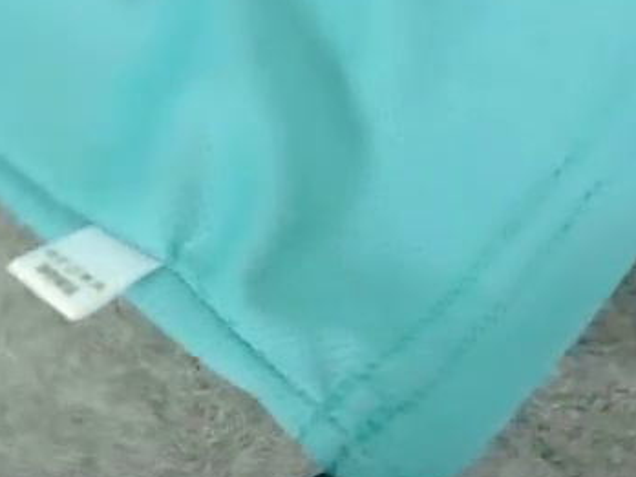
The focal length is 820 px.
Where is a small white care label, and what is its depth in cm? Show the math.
Location: (84, 273)
Edges: (63, 236), (107, 302)
Span in the image = √((107 − 63)² + (302 − 236)²) = 79 px
Real span ≈ 1.5 cm
Distance = focal length × real span / span in the image = 820 × 1.5 / 79 = 15.6 cm
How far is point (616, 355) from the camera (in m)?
0.161
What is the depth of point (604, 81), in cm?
12.9
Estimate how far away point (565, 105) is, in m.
0.131
